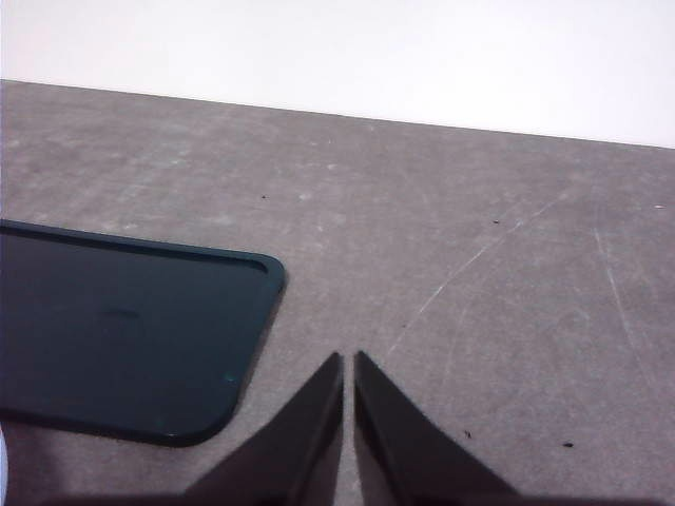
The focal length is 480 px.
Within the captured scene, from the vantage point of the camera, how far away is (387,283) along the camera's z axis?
36.5 cm

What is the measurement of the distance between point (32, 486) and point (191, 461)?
69 mm

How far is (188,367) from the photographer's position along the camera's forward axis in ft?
0.893

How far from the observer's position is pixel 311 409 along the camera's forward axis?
9.0 cm

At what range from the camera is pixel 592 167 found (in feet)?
2.003

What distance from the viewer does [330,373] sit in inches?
4.23

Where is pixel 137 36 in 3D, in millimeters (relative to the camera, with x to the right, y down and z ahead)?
(-297, -307, 682)

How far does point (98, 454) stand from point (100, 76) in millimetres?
656

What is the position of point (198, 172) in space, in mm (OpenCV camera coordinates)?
(-156, -84, 505)

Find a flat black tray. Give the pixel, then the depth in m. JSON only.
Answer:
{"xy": [117, 337], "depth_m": 0.287}

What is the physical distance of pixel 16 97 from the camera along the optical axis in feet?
2.180

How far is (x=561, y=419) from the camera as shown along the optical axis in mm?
269

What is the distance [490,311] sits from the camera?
34.6 cm

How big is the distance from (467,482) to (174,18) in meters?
0.740

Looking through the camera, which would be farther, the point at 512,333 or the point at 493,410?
the point at 512,333

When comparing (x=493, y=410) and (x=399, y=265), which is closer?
(x=493, y=410)

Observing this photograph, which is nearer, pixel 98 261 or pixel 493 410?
pixel 493 410

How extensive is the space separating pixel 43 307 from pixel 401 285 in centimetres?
24.1
